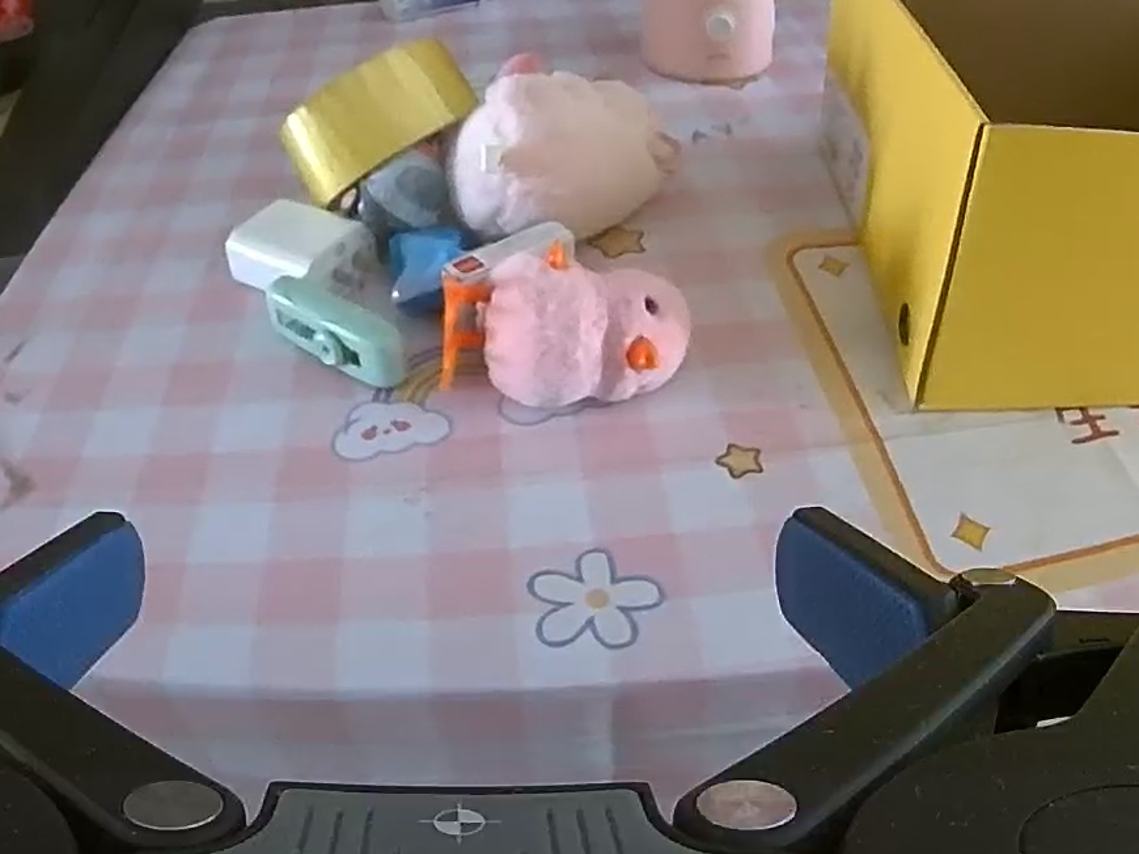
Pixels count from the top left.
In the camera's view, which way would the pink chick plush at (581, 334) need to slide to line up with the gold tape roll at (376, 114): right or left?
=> Left.
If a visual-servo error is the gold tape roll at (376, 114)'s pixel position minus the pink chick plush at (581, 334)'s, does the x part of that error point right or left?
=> Left.
